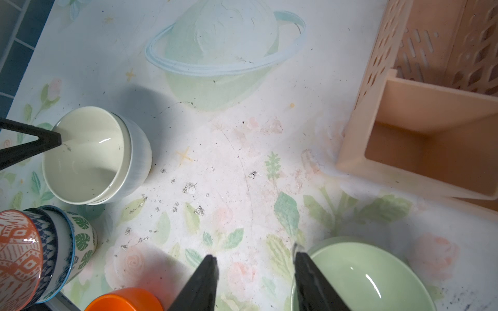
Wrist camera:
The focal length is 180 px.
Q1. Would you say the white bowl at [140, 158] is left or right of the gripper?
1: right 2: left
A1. 2

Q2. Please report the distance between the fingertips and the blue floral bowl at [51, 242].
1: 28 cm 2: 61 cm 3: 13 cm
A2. 1

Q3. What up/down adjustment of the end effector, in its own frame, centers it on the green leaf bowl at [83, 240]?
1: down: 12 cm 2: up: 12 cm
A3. 1

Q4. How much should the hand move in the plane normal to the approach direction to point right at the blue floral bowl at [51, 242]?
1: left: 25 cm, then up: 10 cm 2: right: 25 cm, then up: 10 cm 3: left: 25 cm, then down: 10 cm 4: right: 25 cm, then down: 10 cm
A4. 3

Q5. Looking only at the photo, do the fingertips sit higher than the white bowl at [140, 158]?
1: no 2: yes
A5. 1

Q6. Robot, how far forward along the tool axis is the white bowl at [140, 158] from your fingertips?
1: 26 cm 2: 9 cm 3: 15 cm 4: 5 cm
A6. 3

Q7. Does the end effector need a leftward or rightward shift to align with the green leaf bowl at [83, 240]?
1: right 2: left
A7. 2

